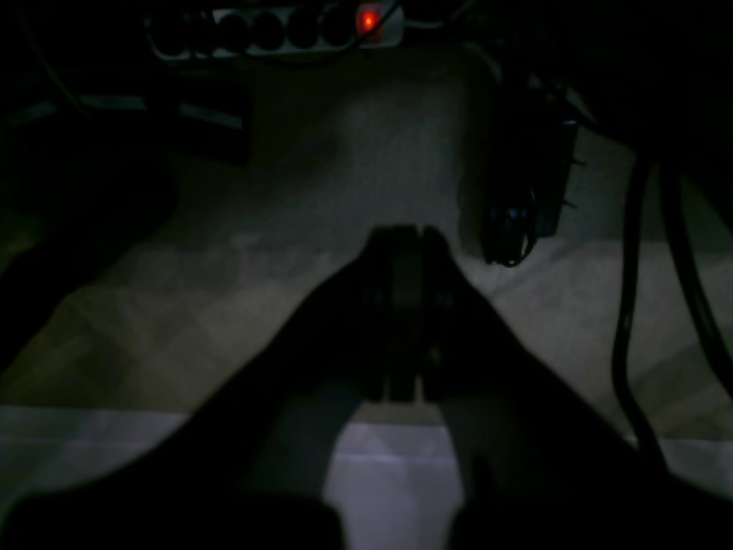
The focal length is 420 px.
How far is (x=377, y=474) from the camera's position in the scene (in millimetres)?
898

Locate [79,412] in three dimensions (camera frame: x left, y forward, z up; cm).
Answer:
(70.5, 106.6, -34.0)

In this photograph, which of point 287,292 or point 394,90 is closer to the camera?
point 394,90

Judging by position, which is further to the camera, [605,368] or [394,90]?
[605,368]

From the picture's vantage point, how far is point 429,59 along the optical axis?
587 millimetres

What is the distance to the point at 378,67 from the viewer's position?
0.600 meters

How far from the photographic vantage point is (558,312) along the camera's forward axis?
0.805 meters

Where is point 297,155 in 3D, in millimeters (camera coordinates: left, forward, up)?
(111, 688, 195)

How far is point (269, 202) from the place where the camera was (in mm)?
744

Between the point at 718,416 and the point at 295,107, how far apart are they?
1.168m

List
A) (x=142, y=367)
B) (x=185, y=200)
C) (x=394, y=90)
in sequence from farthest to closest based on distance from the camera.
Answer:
1. (x=142, y=367)
2. (x=185, y=200)
3. (x=394, y=90)

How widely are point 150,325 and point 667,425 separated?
4.121ft

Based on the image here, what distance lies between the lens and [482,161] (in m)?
0.653

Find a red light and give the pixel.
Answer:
[366,19]

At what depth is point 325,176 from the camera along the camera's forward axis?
0.704 metres

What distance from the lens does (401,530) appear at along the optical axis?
32.72 inches

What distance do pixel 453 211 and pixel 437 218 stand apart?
1.19 inches

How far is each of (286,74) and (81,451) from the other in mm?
972
